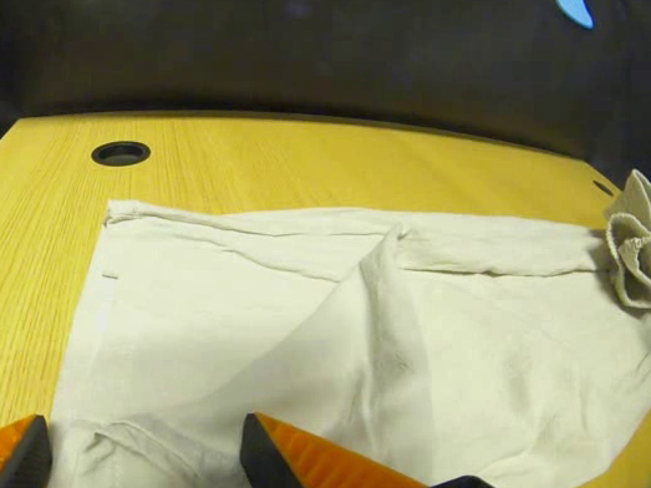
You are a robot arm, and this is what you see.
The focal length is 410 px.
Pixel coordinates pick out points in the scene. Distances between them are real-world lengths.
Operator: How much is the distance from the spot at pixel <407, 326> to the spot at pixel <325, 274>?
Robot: 2.2 inches.
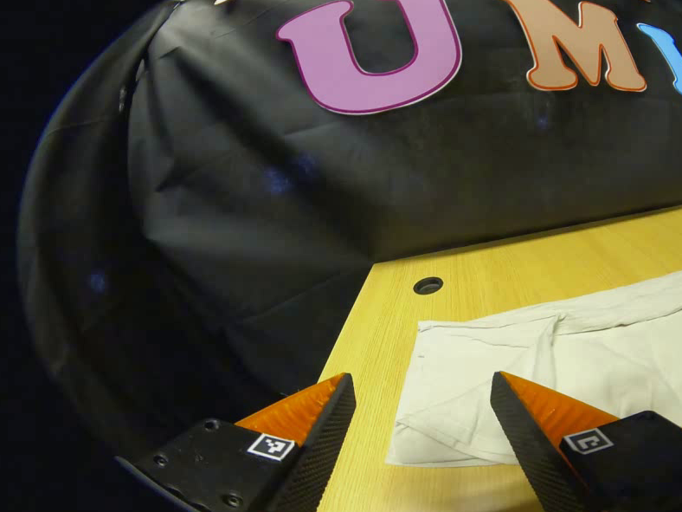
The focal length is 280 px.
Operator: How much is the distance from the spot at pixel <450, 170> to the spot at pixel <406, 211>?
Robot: 4.8 inches.
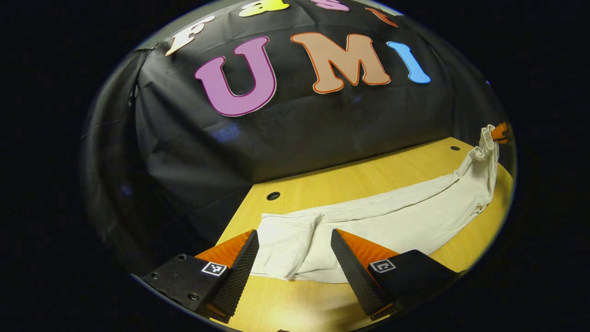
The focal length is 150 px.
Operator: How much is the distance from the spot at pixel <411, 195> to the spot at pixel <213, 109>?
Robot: 27.0 inches.
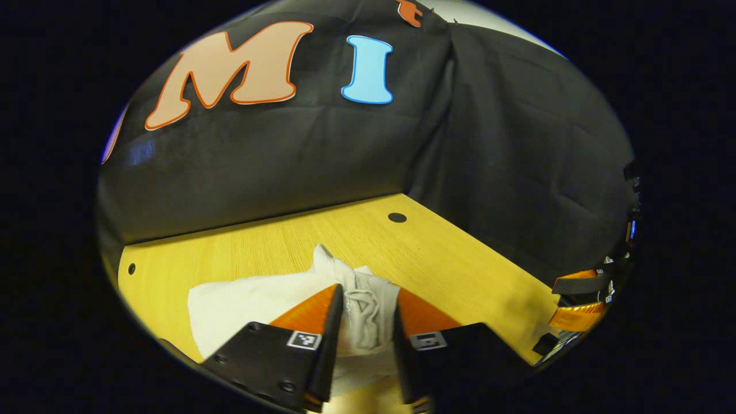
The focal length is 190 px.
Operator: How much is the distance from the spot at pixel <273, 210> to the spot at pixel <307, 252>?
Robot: 6.7 inches.
